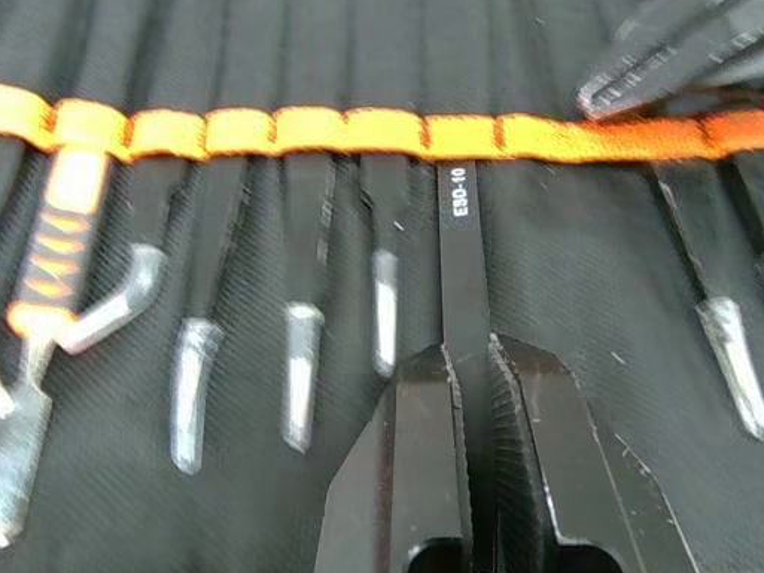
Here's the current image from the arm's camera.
Operator: What depth would a depth sensor at the camera report for the orange grip at (64, 231)?
Robot: approximately 114 mm
Operator: Give your best guess for how wide the orange grip at (64, 231) is.
Robot: approximately 12 mm
